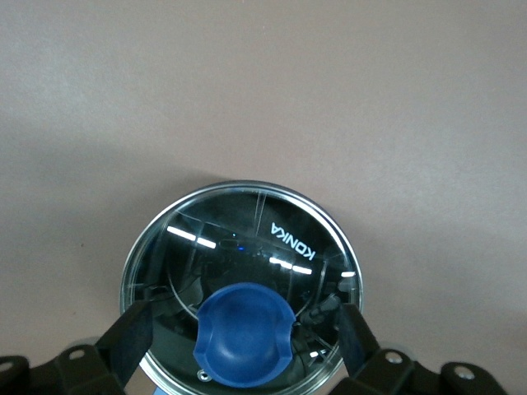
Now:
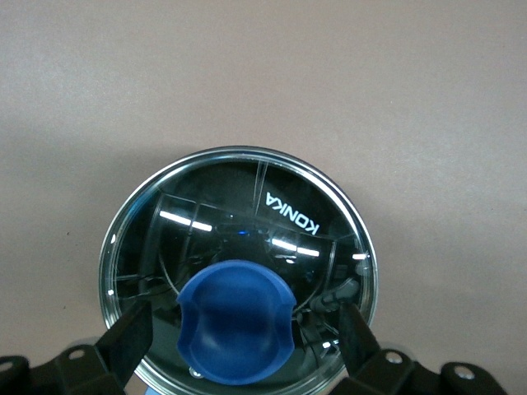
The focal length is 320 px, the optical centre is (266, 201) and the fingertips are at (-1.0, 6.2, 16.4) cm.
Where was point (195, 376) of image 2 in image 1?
[202, 379]
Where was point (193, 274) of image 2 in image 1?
[206, 290]
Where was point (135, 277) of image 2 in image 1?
[140, 286]
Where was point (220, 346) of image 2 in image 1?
[230, 355]
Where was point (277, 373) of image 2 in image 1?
[276, 378]
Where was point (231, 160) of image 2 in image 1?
[242, 192]
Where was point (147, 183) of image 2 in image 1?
[167, 208]
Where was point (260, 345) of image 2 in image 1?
[264, 354]
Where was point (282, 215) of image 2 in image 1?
[284, 242]
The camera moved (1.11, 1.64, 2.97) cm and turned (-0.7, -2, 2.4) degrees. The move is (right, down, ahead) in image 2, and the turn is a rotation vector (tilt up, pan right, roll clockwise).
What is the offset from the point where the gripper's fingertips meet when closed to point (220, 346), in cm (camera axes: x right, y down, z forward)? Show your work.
Same point in image 1: (230, 355)
Lens distortion: small
With the camera's turn undone = (230, 355) rotated by (0.7, 2, -2.4) degrees = (248, 351)
Parallax in x = 248 − 220 = 28 px
Pixels from centre = 248 − 266 = -18 px
Depth = (focal length × move right − pixels from centre × move ahead) / parallax = (320 × 1.11 − (-18) × 2.97) / 28 = (355.2 − (-53.46)) / 28 = 408.66 / 28 = 14.6 cm
Right of the camera = (x − centre x) × depth / focal length = (220 − 266) × 14.6 / 320 = -2.1 cm
Down from the camera = (y − centre y) × depth / focal length = (346 − 201) × 14.6 / 320 = 6.6 cm
Offset = (right, down, depth) − fingertips = (-2.1, 6.6, 14.6) − (-1.0, 6.2, 16.4) = (-1.1, 0.4, -1.8) cm
Would the fingertips close on that exact spot? yes
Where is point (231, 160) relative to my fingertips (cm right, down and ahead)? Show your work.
Same point in image 1: (242, 192)
Lens distortion: small
With the camera's turn undone = (242, 192) rotated by (0.7, 2, -2.4) degrees = (253, 189)
Parallax in y = 189 − 160 = 29 px
Pixels from centre = 189 − 201 = -12 px
Depth = (focal length × move down − pixels from centre × move ahead) / parallax = (320 × 1.64 − (-12) × 2.97) / 29 = (524.8 − (-35.64)) / 29 = 560.44 / 29 = 19.3 cm
Right of the camera = (x − centre x) × depth / focal length = (231 − 266) × 19.3 / 320 = -2.1 cm
Down from the camera = (y − centre y) × depth / focal length = (160 − 201) × 19.3 / 320 = -2.5 cm
Offset = (right, down, depth) − fingertips = (-2.1, -2.5, 19.3) − (-1.0, 6.2, 16.4) = (-1.1, -8.7, 2.9) cm
Would the fingertips close on that exact spot? no
